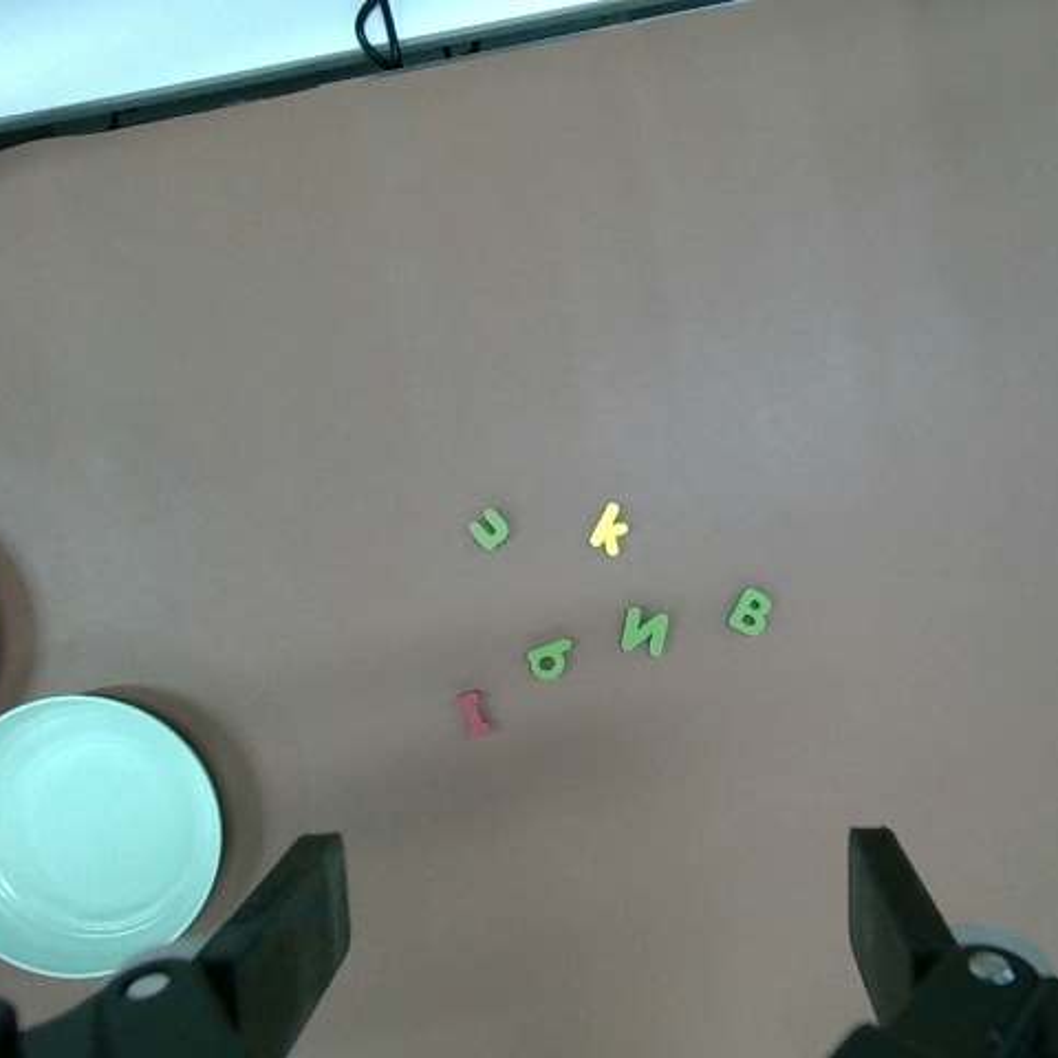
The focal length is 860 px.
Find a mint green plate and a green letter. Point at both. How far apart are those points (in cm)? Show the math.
Mint green plate: pixel (84, 832), depth ≈ 60.9 cm
Green letter: pixel (638, 629), depth ≈ 61.2 cm
Offset across the image ≈ 42.5 cm
Depth offset = 61.2 − 60.9 = 0.3 cm
Straight-line distance = √(offset across the image² + depth offset²) = √(42.5² + 0.3²) = 42.5 cm
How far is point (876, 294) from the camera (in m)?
0.61
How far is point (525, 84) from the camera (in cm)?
60.4
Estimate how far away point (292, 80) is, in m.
0.60
